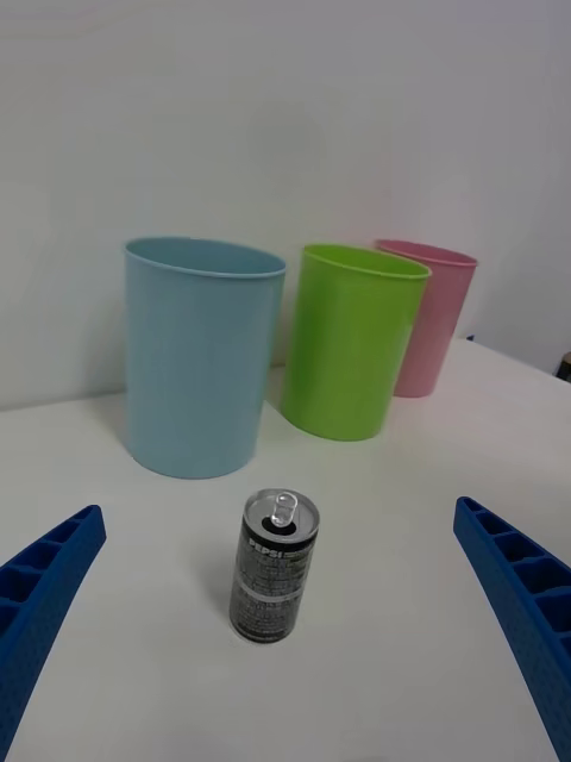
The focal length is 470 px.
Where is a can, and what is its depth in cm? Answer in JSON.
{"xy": [274, 580], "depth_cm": 31.0}
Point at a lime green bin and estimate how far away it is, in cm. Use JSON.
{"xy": [350, 337], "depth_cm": 54.5}
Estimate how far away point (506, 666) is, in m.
0.34
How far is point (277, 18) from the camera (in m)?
0.55
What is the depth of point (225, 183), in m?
0.59
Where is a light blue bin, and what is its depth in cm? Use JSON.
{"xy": [200, 353], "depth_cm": 42.6}
